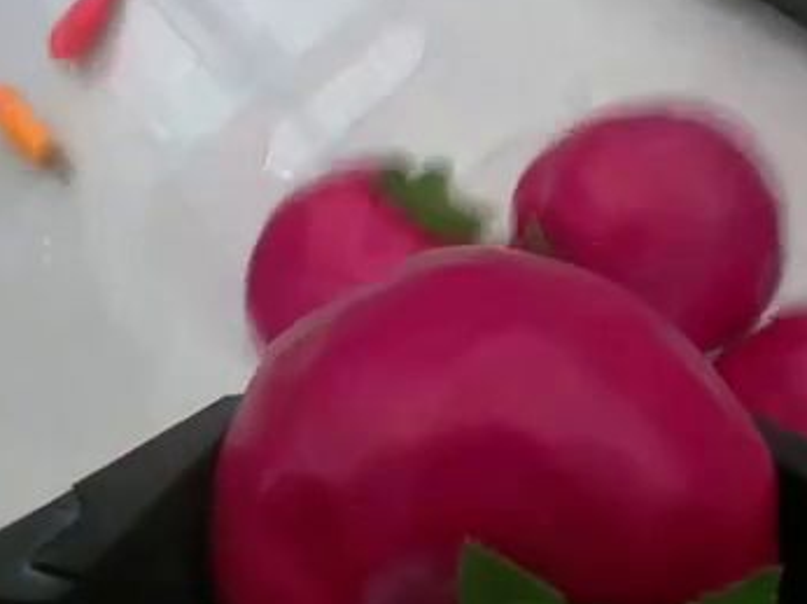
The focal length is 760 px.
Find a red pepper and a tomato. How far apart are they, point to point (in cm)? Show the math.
Red pepper: pixel (75, 33), depth: about 32.8 cm
Tomato: pixel (486, 406), depth: about 6.6 cm
Difference across the image: about 19.7 cm
Depth difference = 32.8 - 6.6 = 26.2 cm
Total distance = sqrt(difference across the image^2 + depth difference^2) = sqrt(19.7^2 + 26.2^2) = 32.8 cm
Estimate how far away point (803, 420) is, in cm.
14.3
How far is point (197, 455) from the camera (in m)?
0.082
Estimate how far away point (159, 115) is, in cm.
30.8
